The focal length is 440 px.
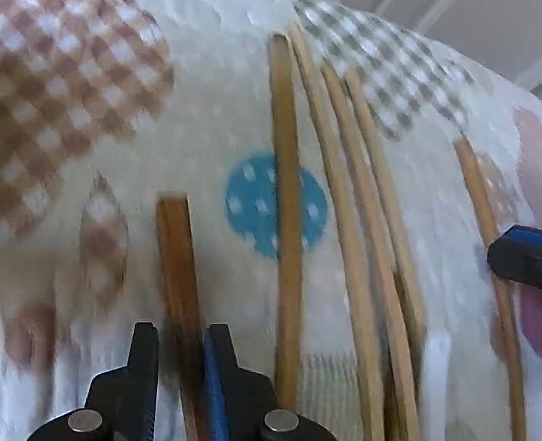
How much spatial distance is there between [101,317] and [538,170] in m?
0.288

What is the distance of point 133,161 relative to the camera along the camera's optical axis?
148 mm

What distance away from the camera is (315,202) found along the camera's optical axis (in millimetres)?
173

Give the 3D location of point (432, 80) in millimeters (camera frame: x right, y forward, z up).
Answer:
(100, 240, 82)

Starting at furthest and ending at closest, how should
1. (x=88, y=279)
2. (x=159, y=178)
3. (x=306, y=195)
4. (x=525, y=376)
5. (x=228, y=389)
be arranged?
(x=525, y=376) → (x=306, y=195) → (x=159, y=178) → (x=88, y=279) → (x=228, y=389)

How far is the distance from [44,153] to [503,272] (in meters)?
0.205

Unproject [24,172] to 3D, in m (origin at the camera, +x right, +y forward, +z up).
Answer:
(-0.082, 0.130, 0.017)

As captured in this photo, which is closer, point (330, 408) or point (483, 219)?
point (330, 408)

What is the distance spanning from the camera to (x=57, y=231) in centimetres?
12.8

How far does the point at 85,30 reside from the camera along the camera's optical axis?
0.159m

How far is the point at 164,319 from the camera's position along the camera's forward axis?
0.437ft

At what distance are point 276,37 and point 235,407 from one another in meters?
0.168

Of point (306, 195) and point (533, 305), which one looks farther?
point (533, 305)

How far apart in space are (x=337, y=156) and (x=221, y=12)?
0.088 m

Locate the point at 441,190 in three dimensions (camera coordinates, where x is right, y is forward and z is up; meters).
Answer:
(0.087, 0.209, 0.015)

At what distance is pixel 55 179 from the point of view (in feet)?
0.439

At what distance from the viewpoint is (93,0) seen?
16.5 centimetres

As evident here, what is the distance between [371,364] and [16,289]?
12.7cm

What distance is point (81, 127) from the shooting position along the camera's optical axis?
14.4 cm

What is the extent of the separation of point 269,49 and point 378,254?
0.104m

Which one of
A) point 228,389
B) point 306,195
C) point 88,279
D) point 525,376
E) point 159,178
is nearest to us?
point 228,389

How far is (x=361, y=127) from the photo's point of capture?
0.198 meters

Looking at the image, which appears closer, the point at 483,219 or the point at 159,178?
the point at 159,178
